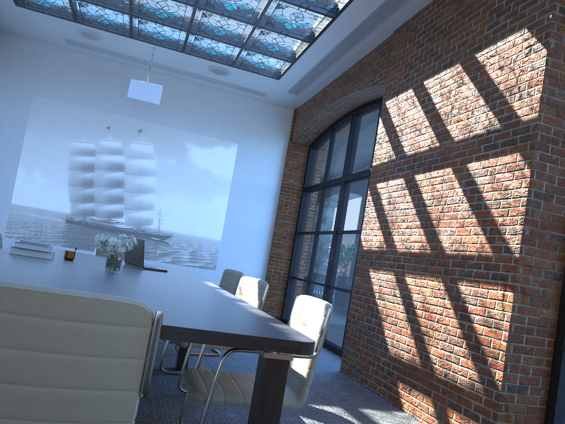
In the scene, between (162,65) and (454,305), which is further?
(162,65)

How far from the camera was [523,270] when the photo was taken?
3.30 m

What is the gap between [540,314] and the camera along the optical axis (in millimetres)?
3343

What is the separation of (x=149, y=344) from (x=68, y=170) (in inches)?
297

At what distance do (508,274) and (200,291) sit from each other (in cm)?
212

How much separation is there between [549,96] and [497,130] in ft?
1.40

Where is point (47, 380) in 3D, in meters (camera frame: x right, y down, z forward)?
(-0.64, 0.40, 1.33)

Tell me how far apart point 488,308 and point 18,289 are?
3.11 m

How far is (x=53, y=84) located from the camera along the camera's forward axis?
808 cm

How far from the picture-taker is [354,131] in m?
7.54

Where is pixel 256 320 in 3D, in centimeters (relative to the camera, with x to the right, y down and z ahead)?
(-12, 41, 227)

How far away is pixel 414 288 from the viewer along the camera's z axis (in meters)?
4.40

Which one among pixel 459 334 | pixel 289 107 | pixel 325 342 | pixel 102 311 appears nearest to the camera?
pixel 102 311

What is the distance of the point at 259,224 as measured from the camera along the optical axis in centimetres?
908

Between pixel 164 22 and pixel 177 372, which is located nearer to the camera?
pixel 177 372

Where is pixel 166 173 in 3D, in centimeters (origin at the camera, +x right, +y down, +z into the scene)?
(-204, -102, 859)

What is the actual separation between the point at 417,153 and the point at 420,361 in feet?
6.46

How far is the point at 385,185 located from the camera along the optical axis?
17.3 feet

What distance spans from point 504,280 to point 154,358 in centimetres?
274

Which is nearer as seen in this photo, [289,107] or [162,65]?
[162,65]

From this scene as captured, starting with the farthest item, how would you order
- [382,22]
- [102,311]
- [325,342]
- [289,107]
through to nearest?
[289,107], [325,342], [382,22], [102,311]

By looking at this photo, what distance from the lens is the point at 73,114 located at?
8.16m

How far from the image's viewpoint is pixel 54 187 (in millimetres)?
8062
